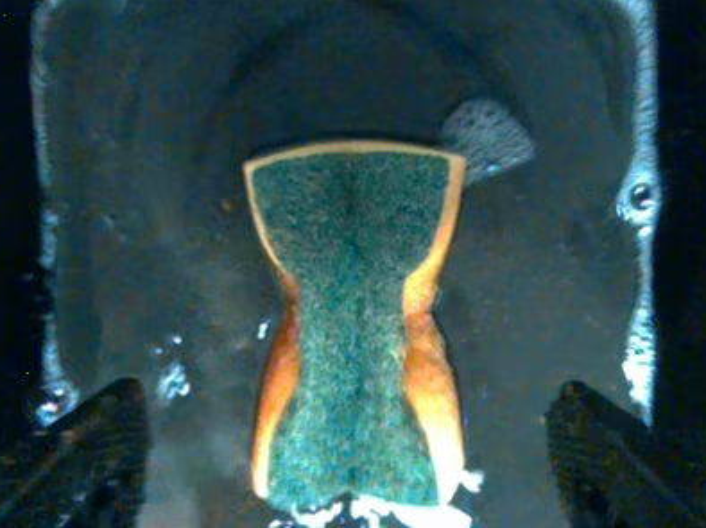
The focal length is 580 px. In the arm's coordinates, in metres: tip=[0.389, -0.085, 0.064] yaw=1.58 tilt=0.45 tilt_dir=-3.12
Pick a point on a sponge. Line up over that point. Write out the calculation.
Sponge: pixel (353, 199)
Spot straight below the gripper: (345, 350)
Error right in the image ≈ 0.001 m
Error up in the image ≈ 0.035 m
Image right, in the arm's axes = (cos(yaw), sin(yaw)) = (cos(1.58), sin(1.58)) = (-0.009, 1.000)
Image up, in the arm's axes = (-sin(yaw), cos(yaw)) = (-1.000, -0.009)
Move = error right * image right + error up * image up = 0.001 * (-0.009, 1.000) + 0.035 * (-1.000, -0.009) = (-0.035, 0.001) m
Target = tip + move = (0.389, -0.085) + (-0.035, 0.001) = (0.354, -0.084) m
Length of the move = sqrt((-0.035)^2 + 0.001^2) = 0.035 m
Lined up already (within 0.02 m)? 0.035 >= 0.02, so no
